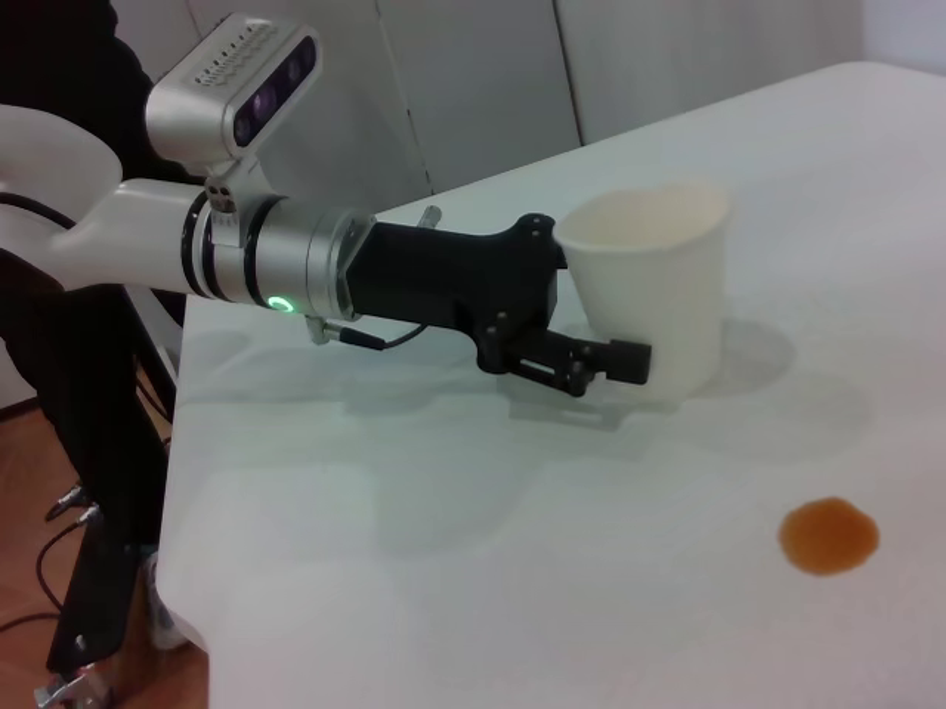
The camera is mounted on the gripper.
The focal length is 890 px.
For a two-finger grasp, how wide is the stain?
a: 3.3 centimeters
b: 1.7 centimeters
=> a
